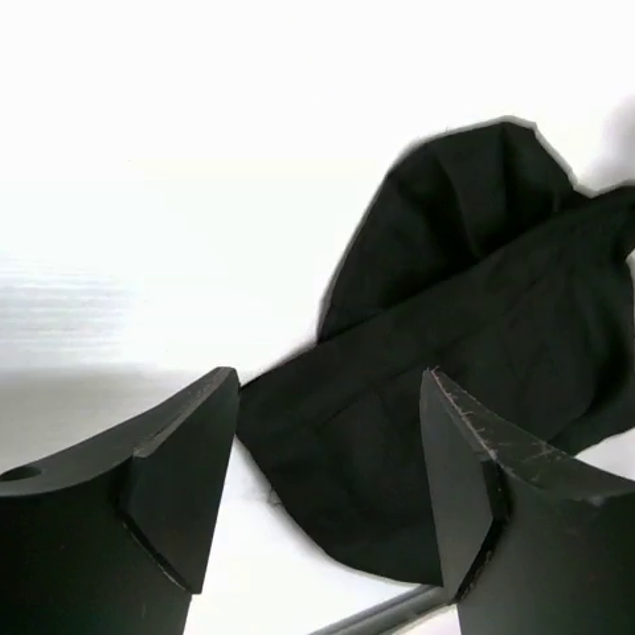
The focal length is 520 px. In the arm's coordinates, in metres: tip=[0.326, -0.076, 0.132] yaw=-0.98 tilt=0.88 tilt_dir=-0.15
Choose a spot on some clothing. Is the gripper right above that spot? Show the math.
Clothing: at (486, 271)
Where the gripper would land: (168, 302)
Error right in the picture: about 0.195 m
Error up in the picture: about -0.004 m
Picture right, in the arm's axes = (cos(yaw), sin(yaw)) = (cos(-0.98), sin(-0.98)) = (0.557, -0.830)
Picture up, in the arm's axes = (-sin(yaw), cos(yaw)) = (0.830, 0.557)
Move = error right * picture right + error up * picture up = 0.195 * (0.557, -0.830) + (-0.004) * (0.830, 0.557) = (0.105, -0.164) m
New position = tip + move = (0.326, -0.076) + (0.105, -0.164) = (0.431, -0.240) m
Distance to move = sqrt(0.105^2 + (-0.164)^2) = 0.195 m
Lined up (within 0.02 m)? 0.195 >= 0.02, so no
